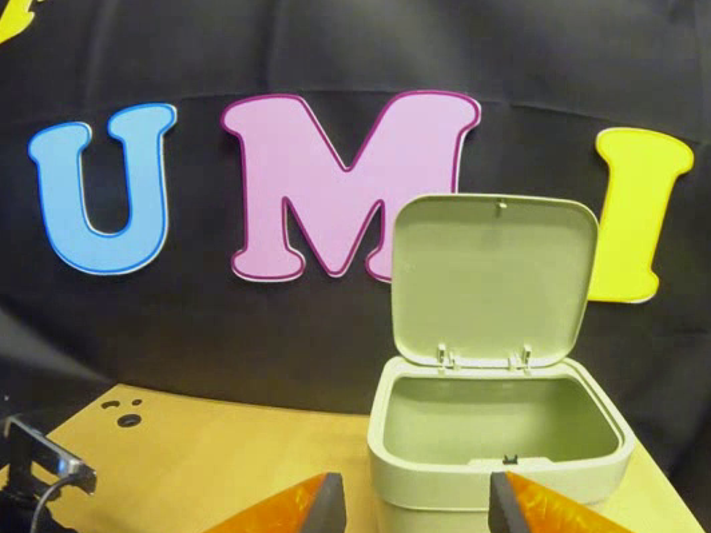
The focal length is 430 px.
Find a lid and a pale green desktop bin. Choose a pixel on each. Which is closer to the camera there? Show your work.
Lid: at (491, 247), depth ≈ 38.8 cm
Pale green desktop bin: at (491, 405), depth ≈ 47.6 cm
Compare the depths: 38.8 < 47.6
Closer: lid
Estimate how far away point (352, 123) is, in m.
0.515
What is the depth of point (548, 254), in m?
0.389
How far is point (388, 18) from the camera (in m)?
0.455
